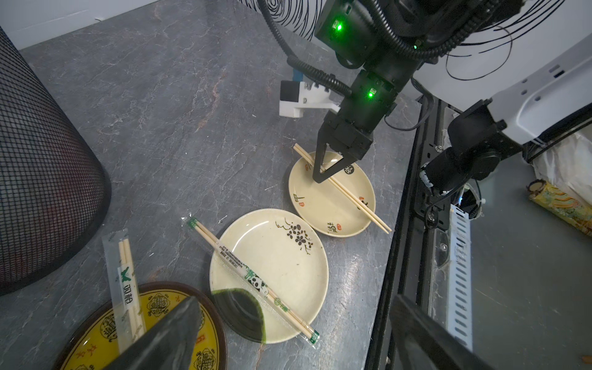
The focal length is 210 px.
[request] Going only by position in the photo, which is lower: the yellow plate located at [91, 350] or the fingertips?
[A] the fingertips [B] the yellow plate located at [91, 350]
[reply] [B]
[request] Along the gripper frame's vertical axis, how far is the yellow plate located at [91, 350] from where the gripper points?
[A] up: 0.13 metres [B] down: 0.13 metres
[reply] [B]
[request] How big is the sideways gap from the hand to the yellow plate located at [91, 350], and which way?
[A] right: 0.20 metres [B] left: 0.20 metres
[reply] [B]
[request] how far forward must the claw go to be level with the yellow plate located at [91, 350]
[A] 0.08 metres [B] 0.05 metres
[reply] [B]
